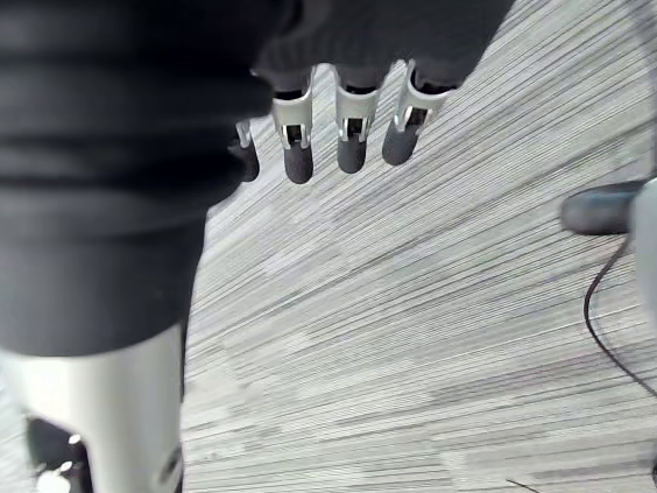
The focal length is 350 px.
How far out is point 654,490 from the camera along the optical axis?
19.66 inches

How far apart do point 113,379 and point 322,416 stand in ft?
2.685

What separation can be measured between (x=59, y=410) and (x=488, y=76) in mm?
634

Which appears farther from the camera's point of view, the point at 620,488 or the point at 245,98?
the point at 620,488

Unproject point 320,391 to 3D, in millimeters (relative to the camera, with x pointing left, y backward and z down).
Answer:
(18, -798, 327)

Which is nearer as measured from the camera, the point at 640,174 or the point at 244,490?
the point at 640,174

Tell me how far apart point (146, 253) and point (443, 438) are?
74.2 centimetres

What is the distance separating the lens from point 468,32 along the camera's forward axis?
0.072 m

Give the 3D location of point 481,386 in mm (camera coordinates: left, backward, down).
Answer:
(-258, -612, 237)

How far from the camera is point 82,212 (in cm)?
4.2

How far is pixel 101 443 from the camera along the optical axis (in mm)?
76

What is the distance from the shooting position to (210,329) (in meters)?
0.990

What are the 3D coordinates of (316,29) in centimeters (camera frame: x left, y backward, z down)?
(0.2, -6.2, -3.8)

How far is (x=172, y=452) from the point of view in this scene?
0.092 m

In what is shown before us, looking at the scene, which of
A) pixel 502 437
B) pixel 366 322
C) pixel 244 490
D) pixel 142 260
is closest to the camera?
pixel 142 260

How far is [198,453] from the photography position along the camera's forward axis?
1.086 meters

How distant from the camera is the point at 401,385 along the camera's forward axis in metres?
0.692

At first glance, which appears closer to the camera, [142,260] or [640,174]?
[142,260]

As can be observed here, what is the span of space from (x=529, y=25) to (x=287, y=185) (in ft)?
1.625

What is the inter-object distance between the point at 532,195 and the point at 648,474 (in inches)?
16.49

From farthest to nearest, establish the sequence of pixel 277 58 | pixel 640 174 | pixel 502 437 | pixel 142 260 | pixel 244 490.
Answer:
pixel 244 490 → pixel 502 437 → pixel 640 174 → pixel 277 58 → pixel 142 260

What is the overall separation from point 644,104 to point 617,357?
0.335 meters

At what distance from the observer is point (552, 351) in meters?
0.551
